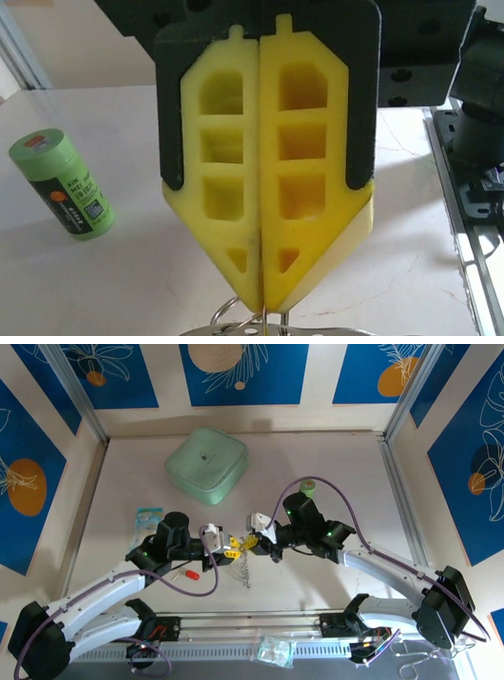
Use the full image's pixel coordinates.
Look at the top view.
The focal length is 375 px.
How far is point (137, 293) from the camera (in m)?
0.342
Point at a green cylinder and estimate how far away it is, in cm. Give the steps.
Position in the image: (61, 183)
Opposite edges: (28, 134), (102, 233)
Size in pixels = √((102 - 28)² + (233 - 134)²) = 124 px
Physical size ≈ 11.5 cm
Distance = focal length × physical size / size in pixels = 375 × 11.5 / 124 = 34.8 cm
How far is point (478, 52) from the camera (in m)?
0.317
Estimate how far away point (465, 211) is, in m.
0.362
